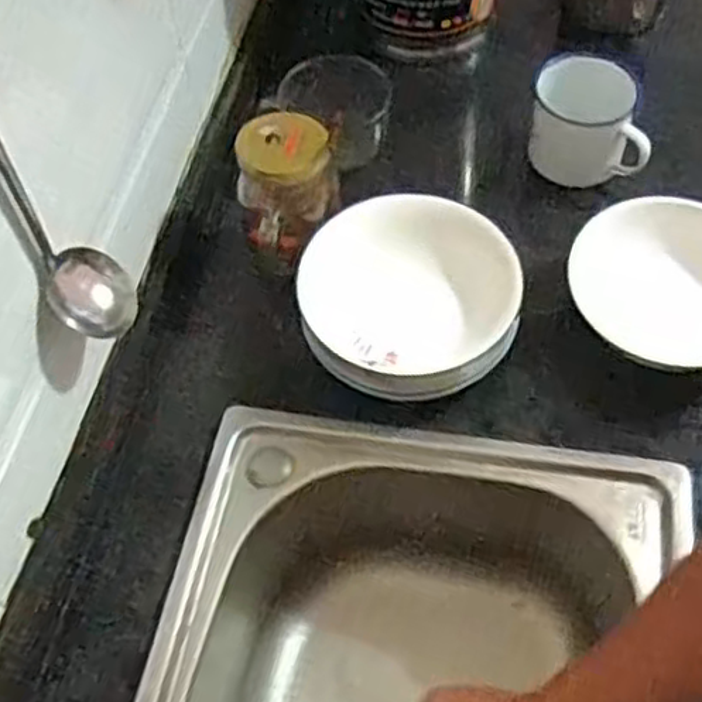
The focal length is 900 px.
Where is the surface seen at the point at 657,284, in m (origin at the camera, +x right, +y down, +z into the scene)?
(0.239, -0.052, 0.687)

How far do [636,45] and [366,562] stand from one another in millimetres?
625

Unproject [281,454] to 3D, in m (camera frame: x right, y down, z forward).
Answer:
(-0.051, 0.077, 0.695)

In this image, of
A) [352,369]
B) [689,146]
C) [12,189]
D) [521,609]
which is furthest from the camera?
[689,146]

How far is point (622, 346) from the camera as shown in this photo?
667mm

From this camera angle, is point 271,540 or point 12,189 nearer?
point 12,189

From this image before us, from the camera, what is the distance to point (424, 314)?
71.0 centimetres

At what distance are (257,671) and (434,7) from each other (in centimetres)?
64.3

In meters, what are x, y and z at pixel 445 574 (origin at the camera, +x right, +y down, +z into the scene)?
(0.082, 0.190, 0.781)

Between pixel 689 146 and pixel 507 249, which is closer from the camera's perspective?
pixel 507 249

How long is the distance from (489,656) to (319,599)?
0.152 m

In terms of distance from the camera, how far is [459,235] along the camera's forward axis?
716 millimetres

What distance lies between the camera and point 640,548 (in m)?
0.637

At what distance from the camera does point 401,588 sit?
788 millimetres

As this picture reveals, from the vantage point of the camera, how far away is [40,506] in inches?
24.37

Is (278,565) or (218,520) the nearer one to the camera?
(218,520)

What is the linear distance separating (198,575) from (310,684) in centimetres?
17.0

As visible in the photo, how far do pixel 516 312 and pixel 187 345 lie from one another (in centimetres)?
26.5

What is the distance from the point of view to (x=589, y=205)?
83.3 cm

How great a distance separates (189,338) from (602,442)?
1.117 ft

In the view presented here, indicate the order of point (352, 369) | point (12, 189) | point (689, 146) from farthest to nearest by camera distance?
point (689, 146)
point (352, 369)
point (12, 189)

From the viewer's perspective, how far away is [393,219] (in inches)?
28.33

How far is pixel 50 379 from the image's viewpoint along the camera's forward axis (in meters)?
0.604
